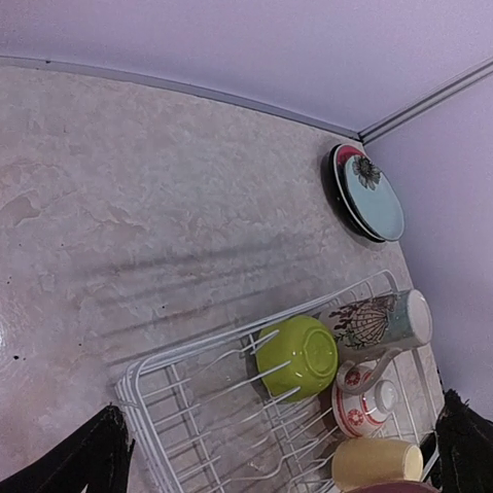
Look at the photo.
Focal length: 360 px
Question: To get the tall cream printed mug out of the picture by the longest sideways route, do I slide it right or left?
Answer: Left

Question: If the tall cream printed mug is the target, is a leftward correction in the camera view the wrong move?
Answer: Yes

